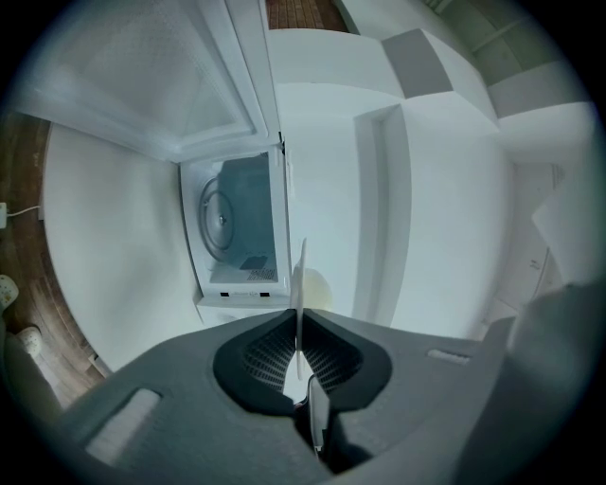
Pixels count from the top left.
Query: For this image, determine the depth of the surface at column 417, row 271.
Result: 543 mm.
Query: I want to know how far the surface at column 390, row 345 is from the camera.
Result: 52 mm.
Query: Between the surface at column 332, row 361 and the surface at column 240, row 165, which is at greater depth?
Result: The surface at column 240, row 165.
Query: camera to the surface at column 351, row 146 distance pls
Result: 562 mm.
